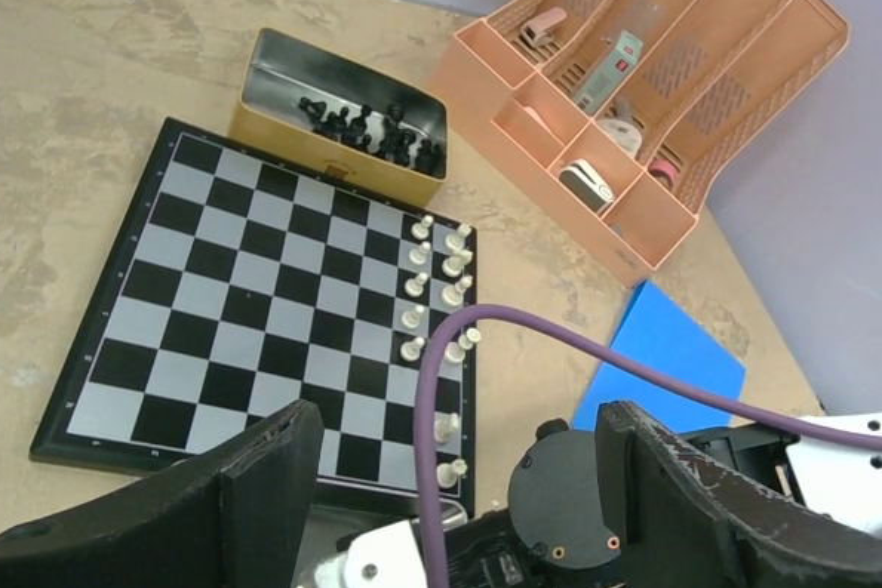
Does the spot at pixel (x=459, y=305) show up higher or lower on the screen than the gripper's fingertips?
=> In the shot, the spot at pixel (x=459, y=305) appears higher than the gripper's fingertips.
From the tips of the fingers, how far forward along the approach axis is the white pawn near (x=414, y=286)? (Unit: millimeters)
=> The white pawn near (x=414, y=286): 297 millimeters.
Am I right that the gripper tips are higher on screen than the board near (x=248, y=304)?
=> No.
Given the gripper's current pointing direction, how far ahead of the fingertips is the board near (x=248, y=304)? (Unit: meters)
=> About 0.231 meters, forward only.
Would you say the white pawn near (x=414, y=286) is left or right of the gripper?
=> I'd say left.
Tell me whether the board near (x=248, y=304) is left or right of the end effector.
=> Looks like left.
